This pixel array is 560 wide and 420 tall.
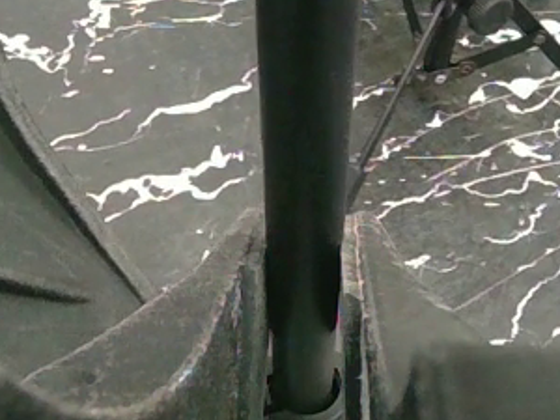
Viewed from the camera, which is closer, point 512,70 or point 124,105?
point 124,105

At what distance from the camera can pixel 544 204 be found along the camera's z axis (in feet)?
1.277

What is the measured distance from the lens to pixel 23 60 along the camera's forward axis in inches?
16.75

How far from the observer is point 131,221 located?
36.9 centimetres

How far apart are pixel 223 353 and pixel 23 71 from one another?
1.200 ft

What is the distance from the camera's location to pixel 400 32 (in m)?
0.461

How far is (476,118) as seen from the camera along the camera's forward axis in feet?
1.385

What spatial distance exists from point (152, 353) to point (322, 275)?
0.042 m

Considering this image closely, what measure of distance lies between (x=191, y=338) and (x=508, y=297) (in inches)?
11.40

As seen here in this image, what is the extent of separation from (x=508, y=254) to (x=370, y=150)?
0.272 feet

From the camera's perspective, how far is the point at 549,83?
0.443m

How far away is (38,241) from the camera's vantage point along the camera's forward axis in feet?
0.498

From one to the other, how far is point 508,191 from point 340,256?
0.291 m

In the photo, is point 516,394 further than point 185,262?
No

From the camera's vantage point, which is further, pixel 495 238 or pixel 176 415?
pixel 495 238

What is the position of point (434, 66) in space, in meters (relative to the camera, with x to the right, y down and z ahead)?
(0.081, -0.075, 0.414)

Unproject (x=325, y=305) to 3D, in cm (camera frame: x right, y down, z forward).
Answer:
(0.7, 1.4, 12.5)

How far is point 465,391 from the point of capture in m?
0.033

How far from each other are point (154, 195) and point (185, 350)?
0.297 m

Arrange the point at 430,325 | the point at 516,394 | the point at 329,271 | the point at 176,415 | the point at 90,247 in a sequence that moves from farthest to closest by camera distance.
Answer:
the point at 90,247
the point at 329,271
the point at 430,325
the point at 176,415
the point at 516,394

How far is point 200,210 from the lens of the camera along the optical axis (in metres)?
0.375

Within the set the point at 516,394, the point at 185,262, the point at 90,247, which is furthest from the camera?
the point at 185,262

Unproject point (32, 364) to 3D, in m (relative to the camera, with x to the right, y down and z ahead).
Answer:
(-0.041, 0.026, 0.143)
